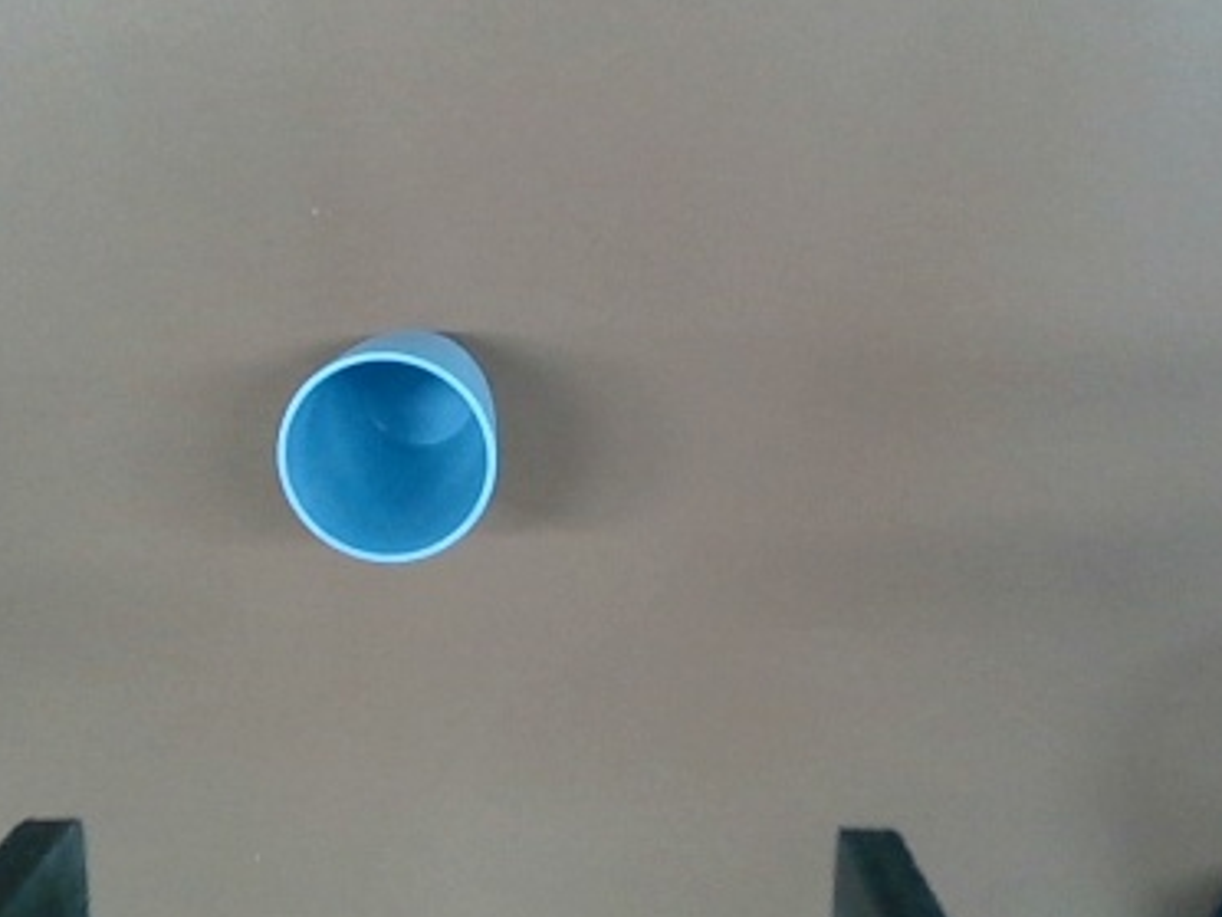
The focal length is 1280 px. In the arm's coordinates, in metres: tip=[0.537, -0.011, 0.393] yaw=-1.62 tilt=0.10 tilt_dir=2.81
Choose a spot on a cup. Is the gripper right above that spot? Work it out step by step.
Cup: at (392, 425)
Spot straight below the gripper: (546, 346)
Offset right in the image ≈ -0.068 m
Offset up in the image ≈ -0.034 m
Image right, in the arm's axes = (cos(yaw), sin(yaw)) = (cos(-1.62), sin(-1.62)) = (-0.049, -0.999)
Image up, in the arm's axes = (-sin(yaw), cos(yaw)) = (0.999, -0.049)
Move = offset right × image right + offset up × image up = -0.068 × (-0.049, -0.999) + (-0.034) × (0.999, -0.049) = (-0.031, 0.070) m
Goal = tip + move = (0.537, -0.011) + (-0.031, 0.070) = (0.506, 0.059) m
Distance to move = √((-0.031)² + 0.070²) = 0.077 m
Lined up (within 0.02 m)? 0.077 ≥ 0.02, so no
